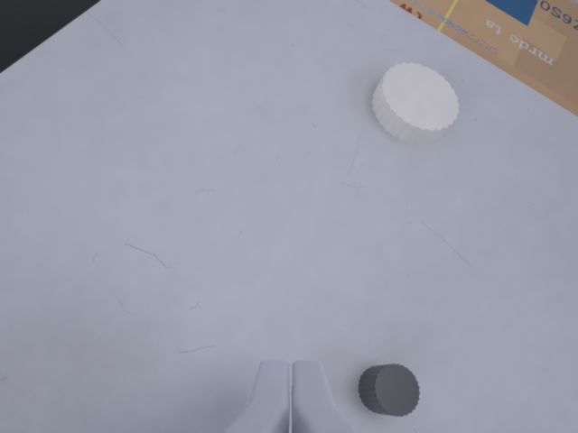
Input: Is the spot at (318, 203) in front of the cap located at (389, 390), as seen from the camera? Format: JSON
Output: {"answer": false}
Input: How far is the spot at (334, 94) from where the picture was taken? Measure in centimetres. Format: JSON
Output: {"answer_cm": 21.2}
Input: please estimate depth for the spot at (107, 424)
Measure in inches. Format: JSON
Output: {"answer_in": 5.2}
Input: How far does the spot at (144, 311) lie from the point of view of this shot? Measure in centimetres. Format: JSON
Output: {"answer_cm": 14.9}
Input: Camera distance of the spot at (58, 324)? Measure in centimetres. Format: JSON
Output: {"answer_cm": 14.1}
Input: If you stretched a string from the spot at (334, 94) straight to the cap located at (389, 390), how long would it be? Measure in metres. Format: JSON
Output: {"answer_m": 0.146}
